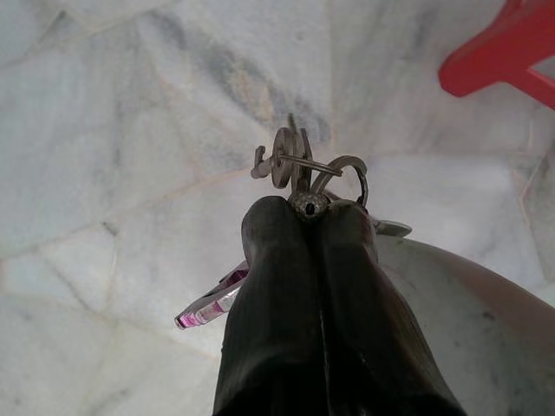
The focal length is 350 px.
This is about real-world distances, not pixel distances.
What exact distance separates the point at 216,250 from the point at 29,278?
13.58 inches

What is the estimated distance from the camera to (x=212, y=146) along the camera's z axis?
24.60 inches

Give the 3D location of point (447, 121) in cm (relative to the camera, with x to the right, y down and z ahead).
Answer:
(30.7, -15.5, 63.5)

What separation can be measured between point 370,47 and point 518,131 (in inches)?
12.44

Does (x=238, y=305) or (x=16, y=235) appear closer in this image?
(x=238, y=305)

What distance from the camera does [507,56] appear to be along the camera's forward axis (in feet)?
1.615

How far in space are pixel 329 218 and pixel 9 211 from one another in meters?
0.739

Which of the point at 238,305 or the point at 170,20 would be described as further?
the point at 170,20

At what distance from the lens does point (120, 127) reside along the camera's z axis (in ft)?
2.047

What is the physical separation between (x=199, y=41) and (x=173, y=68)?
69 millimetres

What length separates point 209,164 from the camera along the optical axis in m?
0.626

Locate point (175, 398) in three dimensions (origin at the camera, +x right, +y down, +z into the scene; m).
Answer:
(-0.190, 0.353, 0.639)

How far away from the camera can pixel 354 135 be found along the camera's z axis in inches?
24.76

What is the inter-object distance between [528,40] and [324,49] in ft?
1.001

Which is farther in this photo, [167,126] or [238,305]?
[167,126]

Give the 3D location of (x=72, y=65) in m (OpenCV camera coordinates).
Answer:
(-0.369, -0.252, 0.620)

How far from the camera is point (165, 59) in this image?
2.036ft

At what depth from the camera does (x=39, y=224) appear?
0.630m

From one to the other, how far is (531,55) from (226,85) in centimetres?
46.1

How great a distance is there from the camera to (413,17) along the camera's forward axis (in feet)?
2.058

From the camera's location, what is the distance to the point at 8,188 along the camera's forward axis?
62.8 cm
